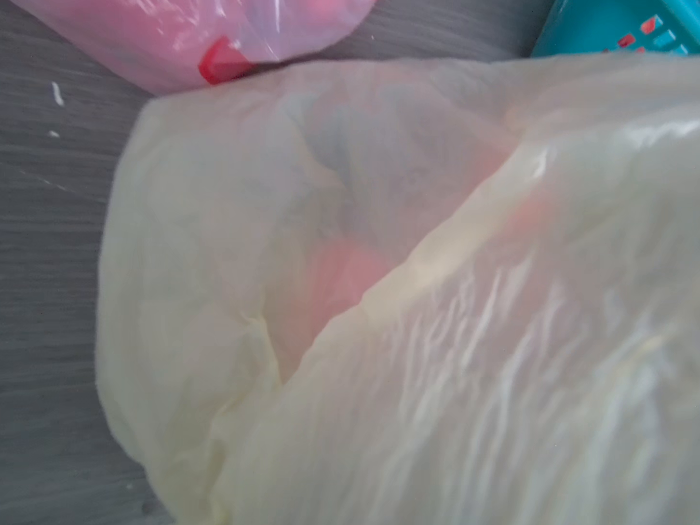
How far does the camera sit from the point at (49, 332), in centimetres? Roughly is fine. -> 14 centimetres
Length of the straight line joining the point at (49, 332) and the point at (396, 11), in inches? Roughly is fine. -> 10 inches
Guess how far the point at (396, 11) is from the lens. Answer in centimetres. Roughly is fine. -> 21 centimetres
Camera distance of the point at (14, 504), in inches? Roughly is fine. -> 5 inches
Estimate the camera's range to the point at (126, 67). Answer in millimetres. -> 137 millimetres
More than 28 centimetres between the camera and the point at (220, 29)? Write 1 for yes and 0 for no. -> 0
